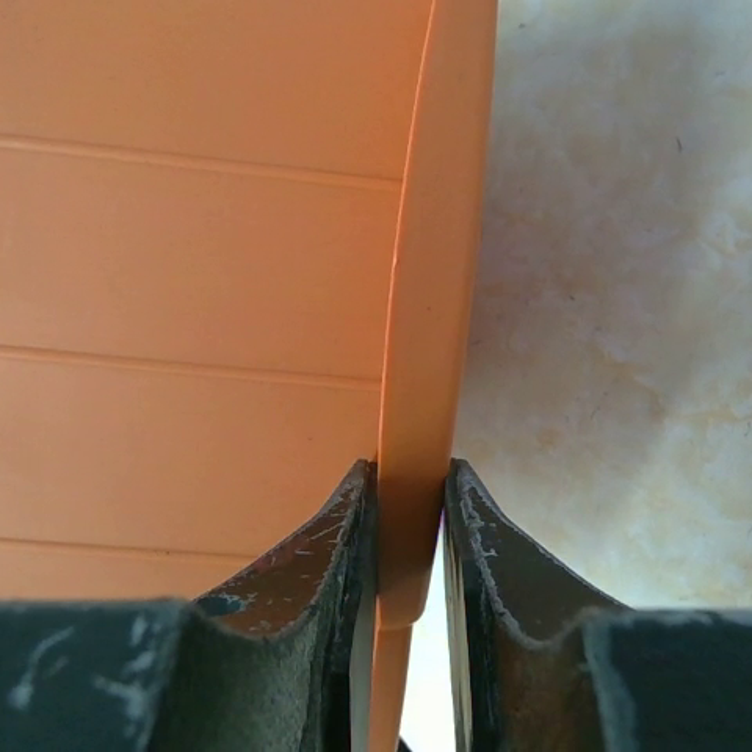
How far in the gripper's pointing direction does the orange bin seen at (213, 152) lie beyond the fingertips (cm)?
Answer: Around 5.5 centimeters forward.
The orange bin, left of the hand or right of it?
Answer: Left for the orange bin.
